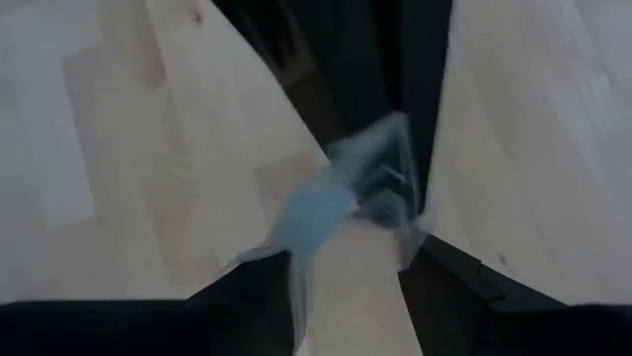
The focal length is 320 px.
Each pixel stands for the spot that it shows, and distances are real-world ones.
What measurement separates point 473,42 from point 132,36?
0.880 ft

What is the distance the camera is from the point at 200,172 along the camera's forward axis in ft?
0.801

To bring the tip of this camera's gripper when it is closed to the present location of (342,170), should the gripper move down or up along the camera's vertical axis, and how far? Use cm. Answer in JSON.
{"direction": "up", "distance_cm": 2.0}

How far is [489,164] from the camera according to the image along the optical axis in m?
0.223

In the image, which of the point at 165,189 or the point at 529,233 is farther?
the point at 165,189

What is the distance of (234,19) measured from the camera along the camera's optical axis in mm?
76

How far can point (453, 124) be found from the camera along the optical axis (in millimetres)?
229

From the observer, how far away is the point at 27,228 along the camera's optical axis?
0.255m

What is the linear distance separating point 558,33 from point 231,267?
0.289 metres

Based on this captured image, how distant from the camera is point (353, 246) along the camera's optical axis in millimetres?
227

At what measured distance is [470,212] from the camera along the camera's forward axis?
22.2cm

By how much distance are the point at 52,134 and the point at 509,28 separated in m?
0.365

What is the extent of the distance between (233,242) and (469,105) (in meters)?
0.197

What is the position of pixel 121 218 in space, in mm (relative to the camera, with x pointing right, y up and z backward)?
(-152, -30, -247)

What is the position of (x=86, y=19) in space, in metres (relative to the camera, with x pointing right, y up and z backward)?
(-0.196, 0.135, -0.268)

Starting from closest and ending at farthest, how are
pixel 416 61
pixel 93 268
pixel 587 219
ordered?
pixel 416 61
pixel 587 219
pixel 93 268

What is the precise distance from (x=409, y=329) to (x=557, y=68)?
0.210 m

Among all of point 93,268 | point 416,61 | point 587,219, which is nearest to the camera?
point 416,61

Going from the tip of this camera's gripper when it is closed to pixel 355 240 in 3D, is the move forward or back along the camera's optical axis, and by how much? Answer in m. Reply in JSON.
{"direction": "forward", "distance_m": 0.119}

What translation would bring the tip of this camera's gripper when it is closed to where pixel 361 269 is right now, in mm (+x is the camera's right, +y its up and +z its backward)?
(20, -45, -116)

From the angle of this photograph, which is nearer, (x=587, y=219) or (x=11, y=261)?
(x=587, y=219)

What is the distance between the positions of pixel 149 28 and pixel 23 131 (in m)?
0.136

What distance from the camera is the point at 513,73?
22.8cm

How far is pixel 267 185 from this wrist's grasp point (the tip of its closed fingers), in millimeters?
138

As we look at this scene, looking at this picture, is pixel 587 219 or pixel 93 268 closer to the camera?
pixel 587 219

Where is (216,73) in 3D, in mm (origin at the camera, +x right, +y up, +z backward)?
(-80, 83, -251)

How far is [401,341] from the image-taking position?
0.716 ft
